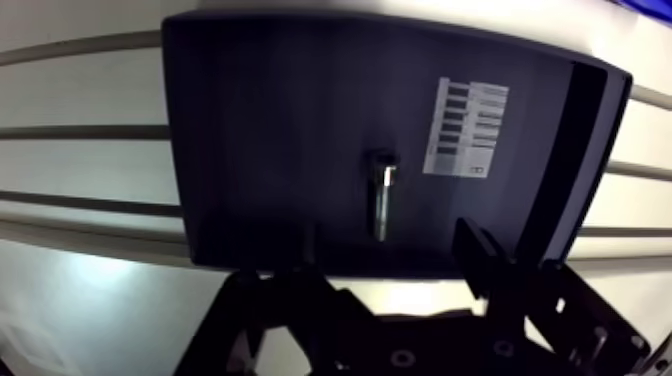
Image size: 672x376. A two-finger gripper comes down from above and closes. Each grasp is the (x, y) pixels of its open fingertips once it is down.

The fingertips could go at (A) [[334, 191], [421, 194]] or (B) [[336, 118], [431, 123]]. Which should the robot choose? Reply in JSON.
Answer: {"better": "A", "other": "misses"}

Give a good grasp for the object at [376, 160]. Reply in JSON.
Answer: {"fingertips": [[342, 193], [412, 201]]}

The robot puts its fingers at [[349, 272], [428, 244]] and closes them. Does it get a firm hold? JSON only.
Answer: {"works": false, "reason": "slips"}

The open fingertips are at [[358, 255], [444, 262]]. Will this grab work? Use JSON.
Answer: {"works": false, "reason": "too_narrow"}

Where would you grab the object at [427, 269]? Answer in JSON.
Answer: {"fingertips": [[312, 252], [463, 265]]}

